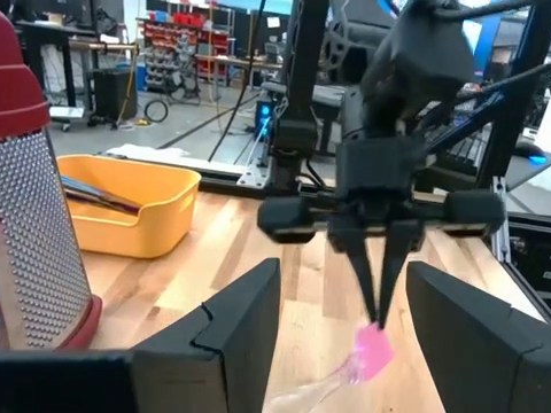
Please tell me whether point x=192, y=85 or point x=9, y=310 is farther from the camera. point x=192, y=85
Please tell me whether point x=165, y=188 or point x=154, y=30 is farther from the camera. point x=154, y=30
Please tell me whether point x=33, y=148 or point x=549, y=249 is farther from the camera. point x=549, y=249
